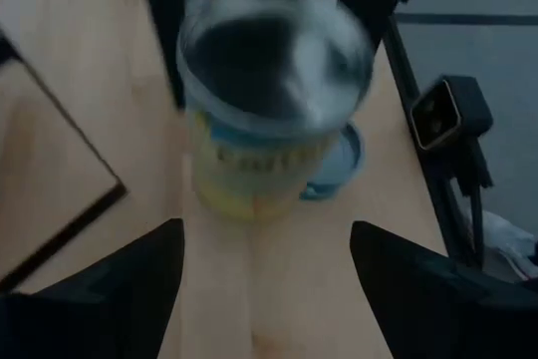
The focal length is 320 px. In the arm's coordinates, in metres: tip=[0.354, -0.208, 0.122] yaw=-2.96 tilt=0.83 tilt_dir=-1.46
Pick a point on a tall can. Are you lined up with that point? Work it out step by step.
Tall can: pixel (275, 55)
Where the gripper would land if lowered straight down: (247, 294)
Offset right in the picture ≈ 0.000 m
Offset up in the picture ≈ 0.062 m
Picture right, in the arm's axes = (cos(yaw), sin(yaw)) = (cos(-2.96), sin(-2.96)) = (-0.984, -0.181)
Picture up, in the arm's axes = (-sin(yaw), cos(yaw)) = (0.181, -0.984)
Move = offset right × picture right + offset up × picture up = 0.000 × (-0.984, -0.181) + 0.062 × (0.181, -0.984) = (0.011, -0.061) m
New position = tip + move = (0.354, -0.208) + (0.011, -0.061) = (0.365, -0.269) m
Length of the move = √(0.011² + (-0.061)²) = 0.062 m
Lined up (within 0.02 m)? 0.062 ≥ 0.02, so no
